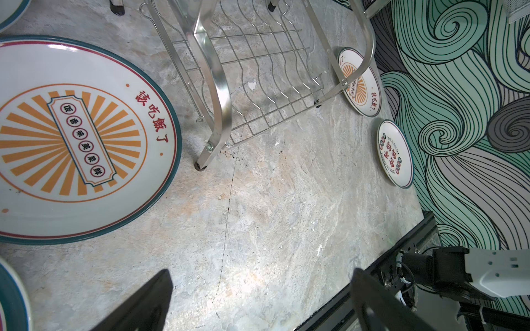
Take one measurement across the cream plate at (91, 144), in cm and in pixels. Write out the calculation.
Physical size ≈ 20.0 cm
Edge pixels: (90, 45), (90, 237)
Size in the image = 237 - 45 = 192 px
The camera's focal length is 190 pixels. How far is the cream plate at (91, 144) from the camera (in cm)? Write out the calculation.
Distance = focal length · physical size / size in the image = 190 · 20.0 / 192 = 19.8 cm
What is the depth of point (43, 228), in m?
0.170
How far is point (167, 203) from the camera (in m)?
0.240
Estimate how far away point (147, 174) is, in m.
0.226
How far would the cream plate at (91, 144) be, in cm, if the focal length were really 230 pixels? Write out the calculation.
Distance = focal length · physical size / size in the image = 230 · 20.0 / 192 = 24.0 cm
